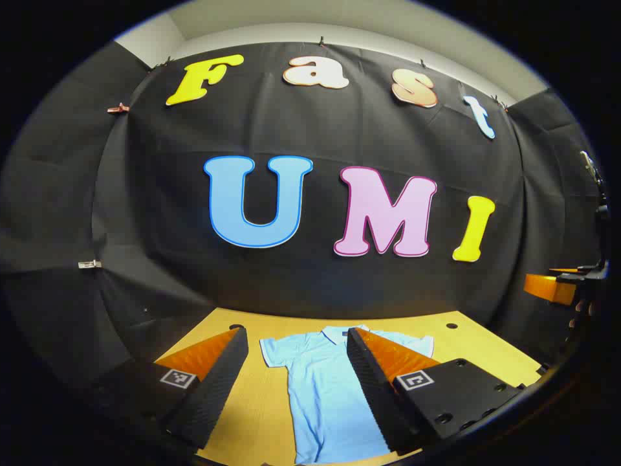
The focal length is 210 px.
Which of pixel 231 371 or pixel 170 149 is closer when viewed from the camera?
pixel 231 371

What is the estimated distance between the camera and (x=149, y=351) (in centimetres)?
46.6

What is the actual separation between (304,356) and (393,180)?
2.220 ft

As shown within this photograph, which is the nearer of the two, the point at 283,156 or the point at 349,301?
the point at 283,156

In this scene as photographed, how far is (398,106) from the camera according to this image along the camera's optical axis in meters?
0.591

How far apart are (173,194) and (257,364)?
0.646 m

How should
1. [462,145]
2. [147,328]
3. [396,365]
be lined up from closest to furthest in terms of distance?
[396,365] → [147,328] → [462,145]

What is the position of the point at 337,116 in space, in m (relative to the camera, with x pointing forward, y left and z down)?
(0.589, -0.091, -0.435)

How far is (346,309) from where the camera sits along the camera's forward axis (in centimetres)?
72.6

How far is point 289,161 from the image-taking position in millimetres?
592

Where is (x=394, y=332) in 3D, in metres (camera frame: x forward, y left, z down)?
(0.648, -0.313, 0.413)

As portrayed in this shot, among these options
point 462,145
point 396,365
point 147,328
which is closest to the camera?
point 396,365

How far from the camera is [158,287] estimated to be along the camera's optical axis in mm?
598

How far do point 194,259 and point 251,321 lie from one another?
328 millimetres

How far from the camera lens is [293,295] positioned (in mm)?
700

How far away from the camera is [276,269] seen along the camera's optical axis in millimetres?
663

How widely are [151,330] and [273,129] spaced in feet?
3.077

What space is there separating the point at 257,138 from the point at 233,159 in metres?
0.106

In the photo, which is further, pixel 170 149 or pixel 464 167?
pixel 464 167

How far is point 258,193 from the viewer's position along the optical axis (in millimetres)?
599

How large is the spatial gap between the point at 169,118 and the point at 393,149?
0.821m

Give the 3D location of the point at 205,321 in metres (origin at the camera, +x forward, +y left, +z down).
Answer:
(0.635, 0.385, 0.367)

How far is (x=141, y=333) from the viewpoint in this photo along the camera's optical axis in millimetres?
500
